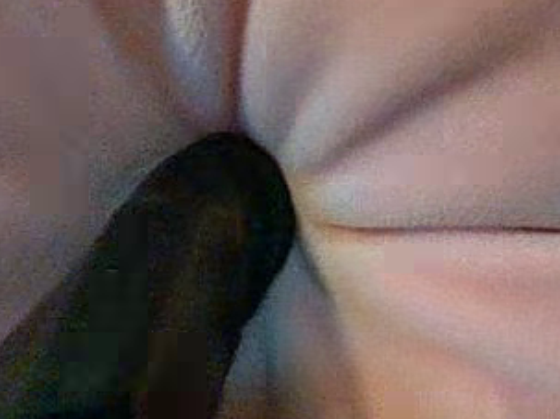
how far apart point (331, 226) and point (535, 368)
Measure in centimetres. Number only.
2.8
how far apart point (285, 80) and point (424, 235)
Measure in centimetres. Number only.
2.2
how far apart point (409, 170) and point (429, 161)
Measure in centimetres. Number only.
0.3
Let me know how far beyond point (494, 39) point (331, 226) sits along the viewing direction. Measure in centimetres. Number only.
2.5
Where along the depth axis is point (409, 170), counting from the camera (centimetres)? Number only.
7.4
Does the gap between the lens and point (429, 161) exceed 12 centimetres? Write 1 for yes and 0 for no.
0
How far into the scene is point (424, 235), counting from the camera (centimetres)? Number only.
7.7
